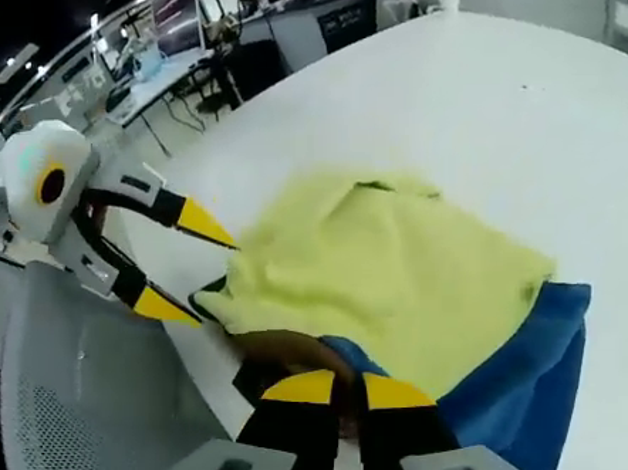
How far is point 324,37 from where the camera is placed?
5.974 feet

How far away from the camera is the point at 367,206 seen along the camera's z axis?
0.764ft

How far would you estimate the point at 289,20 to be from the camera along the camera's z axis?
184.1 centimetres

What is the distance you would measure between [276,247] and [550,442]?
25.2 cm

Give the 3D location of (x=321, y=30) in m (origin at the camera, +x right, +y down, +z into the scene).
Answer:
(0.018, -1.453, 1.777)

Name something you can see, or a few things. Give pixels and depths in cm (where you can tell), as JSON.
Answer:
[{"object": "blue template", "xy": [517, 376], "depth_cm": 13.0}, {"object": "garment", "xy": [384, 270], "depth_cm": 22.0}, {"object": "mesh chair", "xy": [85, 447]}]

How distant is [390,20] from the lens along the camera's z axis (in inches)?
71.17

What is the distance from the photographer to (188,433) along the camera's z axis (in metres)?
0.193

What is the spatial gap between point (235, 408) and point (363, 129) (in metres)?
0.363

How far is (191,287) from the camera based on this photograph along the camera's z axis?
309mm

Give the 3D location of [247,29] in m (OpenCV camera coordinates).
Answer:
(-0.640, -1.829, 2.180)

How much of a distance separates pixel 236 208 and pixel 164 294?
0.631 ft

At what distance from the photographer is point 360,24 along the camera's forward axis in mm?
1881

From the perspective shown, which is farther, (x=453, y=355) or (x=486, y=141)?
(x=486, y=141)

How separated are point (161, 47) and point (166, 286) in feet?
2.445

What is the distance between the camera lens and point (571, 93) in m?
0.320

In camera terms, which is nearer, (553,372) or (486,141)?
(553,372)

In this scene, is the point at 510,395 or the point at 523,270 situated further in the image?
the point at 523,270
